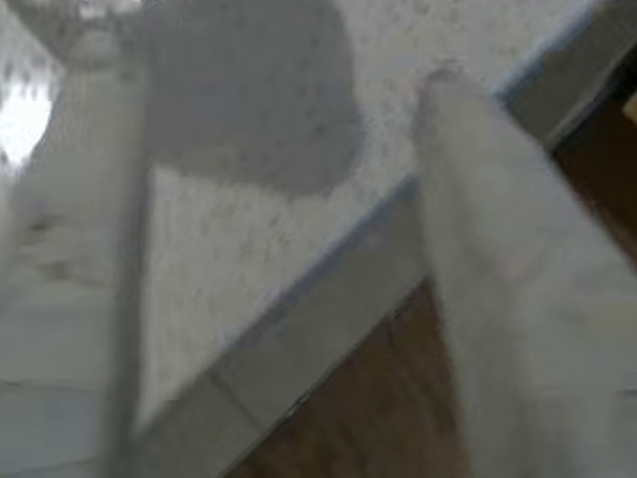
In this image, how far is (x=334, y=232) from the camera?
0.251 metres

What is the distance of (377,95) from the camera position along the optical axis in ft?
0.850

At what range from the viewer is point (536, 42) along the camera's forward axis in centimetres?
26.8

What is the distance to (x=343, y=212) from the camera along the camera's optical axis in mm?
252

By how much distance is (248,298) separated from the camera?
24.6cm

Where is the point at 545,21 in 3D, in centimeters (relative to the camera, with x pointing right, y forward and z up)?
(5.9, 26.9, 5.8)

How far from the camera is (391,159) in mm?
256

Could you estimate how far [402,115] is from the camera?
25.9cm

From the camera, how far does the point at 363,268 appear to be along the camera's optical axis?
261 mm

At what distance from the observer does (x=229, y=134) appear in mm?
253

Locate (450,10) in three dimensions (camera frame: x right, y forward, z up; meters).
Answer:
(0.034, 0.266, 0.060)

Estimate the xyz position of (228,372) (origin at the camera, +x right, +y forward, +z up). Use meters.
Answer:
(-0.023, 0.249, -0.033)
